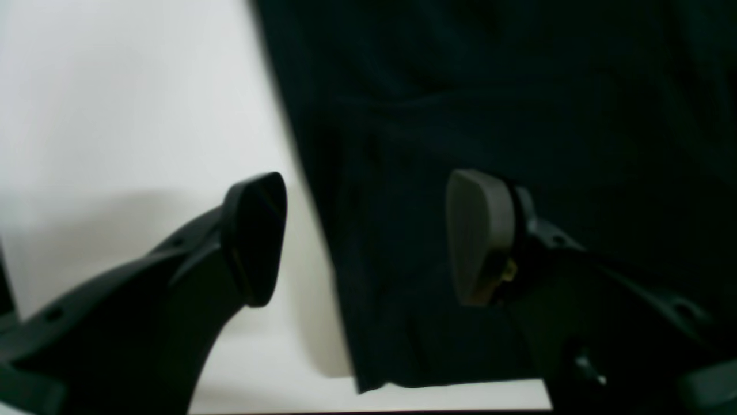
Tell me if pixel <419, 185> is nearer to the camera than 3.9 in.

No

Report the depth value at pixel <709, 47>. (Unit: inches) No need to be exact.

6 in

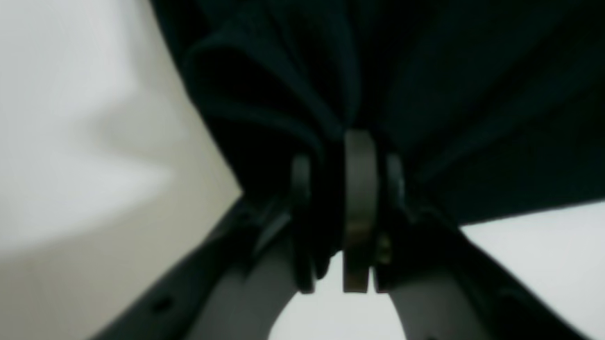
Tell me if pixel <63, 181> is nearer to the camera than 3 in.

No

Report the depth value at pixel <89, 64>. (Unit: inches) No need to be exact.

6 in

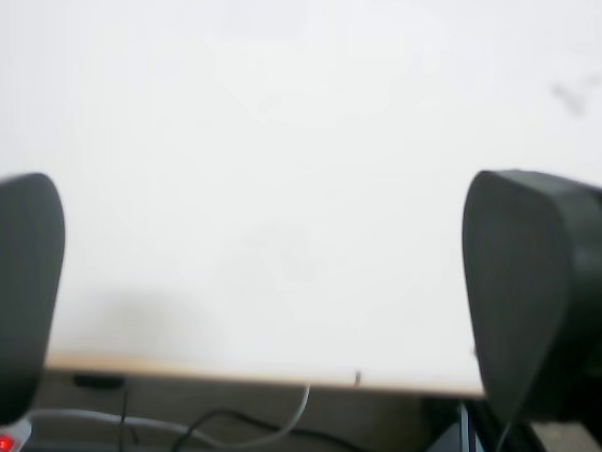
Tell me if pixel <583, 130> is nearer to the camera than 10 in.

Yes

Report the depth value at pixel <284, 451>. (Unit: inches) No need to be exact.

36 in

